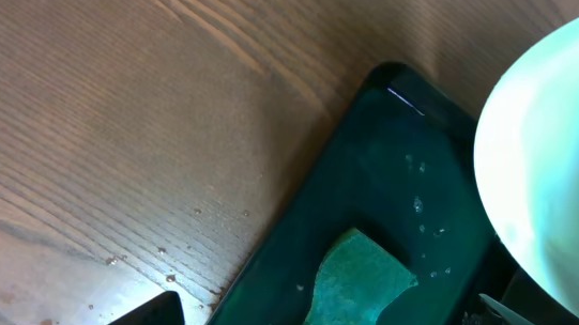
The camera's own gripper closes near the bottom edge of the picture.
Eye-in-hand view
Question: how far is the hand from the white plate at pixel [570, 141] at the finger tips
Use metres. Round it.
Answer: 0.16

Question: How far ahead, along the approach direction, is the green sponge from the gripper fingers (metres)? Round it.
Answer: 0.13

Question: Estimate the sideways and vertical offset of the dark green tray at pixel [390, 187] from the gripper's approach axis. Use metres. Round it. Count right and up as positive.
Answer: [0.06, -0.06]

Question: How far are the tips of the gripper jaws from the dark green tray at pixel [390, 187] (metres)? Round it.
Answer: 0.21

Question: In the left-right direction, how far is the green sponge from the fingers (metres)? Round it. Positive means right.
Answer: 0.03

